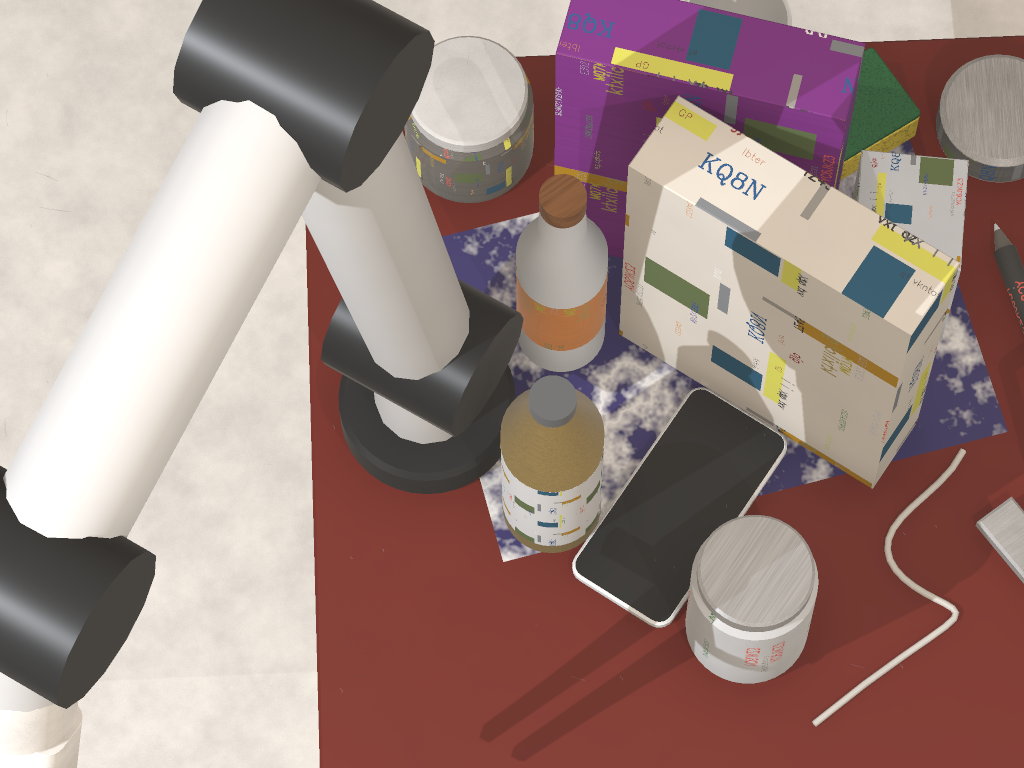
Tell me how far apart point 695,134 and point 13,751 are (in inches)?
24.47

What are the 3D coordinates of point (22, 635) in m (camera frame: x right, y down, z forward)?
(-0.239, 0.123, 1.859)

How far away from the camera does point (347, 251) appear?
6.935ft

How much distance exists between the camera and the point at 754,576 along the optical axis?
240.4 centimetres

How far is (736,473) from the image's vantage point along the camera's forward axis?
255.1 cm

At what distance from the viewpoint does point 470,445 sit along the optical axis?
8.303 ft

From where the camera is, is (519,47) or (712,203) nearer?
(712,203)

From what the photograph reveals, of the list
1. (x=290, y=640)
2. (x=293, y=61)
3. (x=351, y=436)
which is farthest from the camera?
(x=290, y=640)

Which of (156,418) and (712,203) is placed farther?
(712,203)

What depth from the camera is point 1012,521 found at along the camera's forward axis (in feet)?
8.313

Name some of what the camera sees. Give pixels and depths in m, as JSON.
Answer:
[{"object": "bottle", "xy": [552, 466], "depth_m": 2.396}]

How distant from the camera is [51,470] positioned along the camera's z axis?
1.871 metres

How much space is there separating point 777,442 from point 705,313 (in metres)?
0.138

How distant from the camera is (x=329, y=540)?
8.349ft

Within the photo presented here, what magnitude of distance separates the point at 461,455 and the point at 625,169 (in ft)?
0.730

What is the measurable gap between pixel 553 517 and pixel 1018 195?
42.1 centimetres

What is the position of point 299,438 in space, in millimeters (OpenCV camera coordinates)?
(-188, 48, 3369)

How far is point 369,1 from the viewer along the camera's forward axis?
74.35 inches
